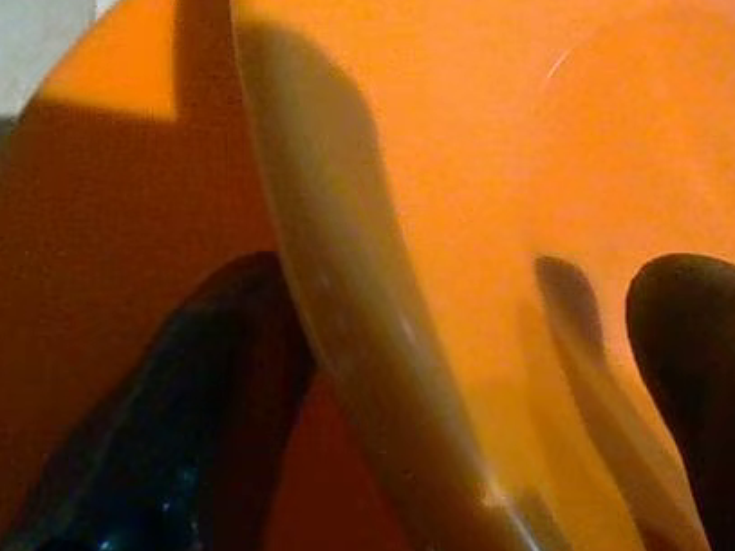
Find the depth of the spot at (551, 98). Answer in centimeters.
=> The camera is separated from the spot at (551, 98) by 12.5 cm.
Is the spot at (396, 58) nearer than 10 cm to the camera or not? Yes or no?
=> yes
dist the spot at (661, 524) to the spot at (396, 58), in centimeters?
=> The direct distance between the spot at (661, 524) and the spot at (396, 58) works out to 6.2 cm.
